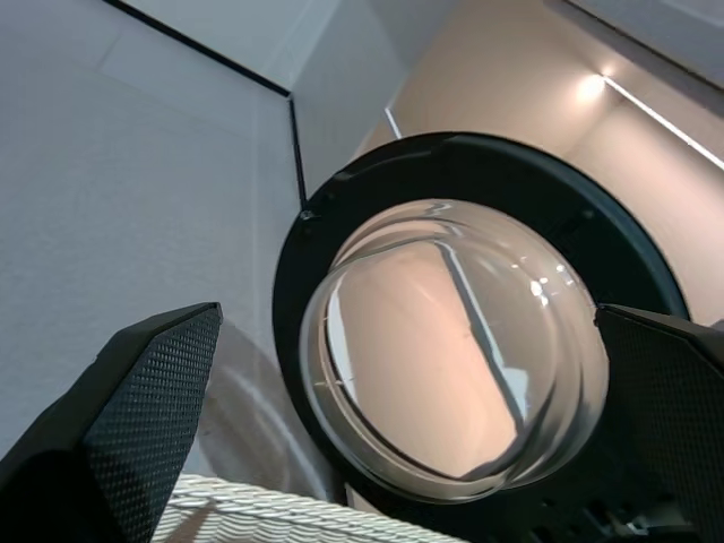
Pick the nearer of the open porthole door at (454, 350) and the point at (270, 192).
open porthole door at (454, 350)
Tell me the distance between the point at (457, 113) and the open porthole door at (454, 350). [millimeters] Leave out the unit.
662
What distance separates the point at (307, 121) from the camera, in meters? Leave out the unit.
1.534
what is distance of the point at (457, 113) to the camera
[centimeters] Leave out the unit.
92.6
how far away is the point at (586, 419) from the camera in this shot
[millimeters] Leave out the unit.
370
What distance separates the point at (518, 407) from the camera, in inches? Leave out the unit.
15.5
